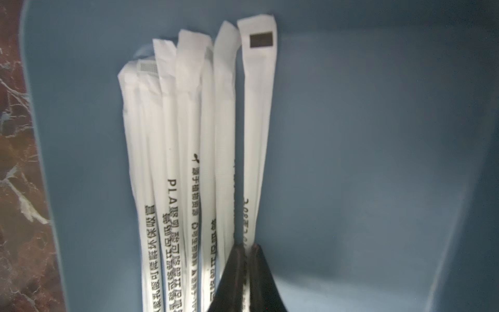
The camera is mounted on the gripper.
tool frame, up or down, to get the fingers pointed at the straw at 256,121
up
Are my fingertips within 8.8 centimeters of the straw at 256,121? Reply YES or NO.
YES
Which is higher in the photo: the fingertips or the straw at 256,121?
the straw at 256,121
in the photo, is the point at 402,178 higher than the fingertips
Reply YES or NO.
YES
